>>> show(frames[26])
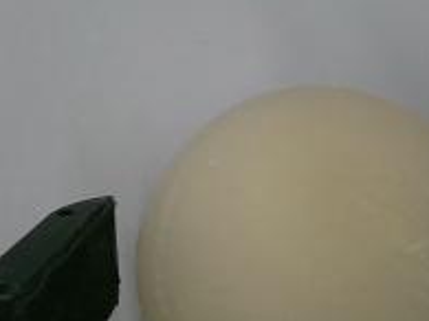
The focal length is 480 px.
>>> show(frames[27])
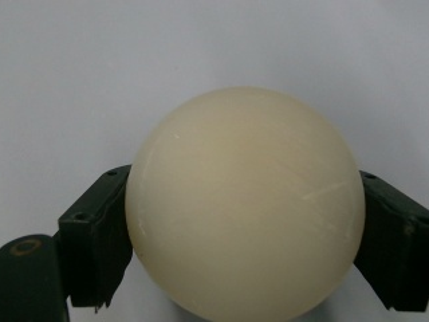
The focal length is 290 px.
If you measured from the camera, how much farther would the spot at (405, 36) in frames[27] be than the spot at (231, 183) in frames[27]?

70 mm

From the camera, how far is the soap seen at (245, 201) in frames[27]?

61 mm

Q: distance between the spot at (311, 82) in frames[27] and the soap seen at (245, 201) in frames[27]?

86 mm

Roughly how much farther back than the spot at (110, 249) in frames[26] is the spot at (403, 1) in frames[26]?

45 mm

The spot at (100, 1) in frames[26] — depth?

140 mm

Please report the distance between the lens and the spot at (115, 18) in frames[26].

138 mm

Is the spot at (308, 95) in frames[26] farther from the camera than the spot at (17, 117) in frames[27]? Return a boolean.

false

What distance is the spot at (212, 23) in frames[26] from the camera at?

134 mm

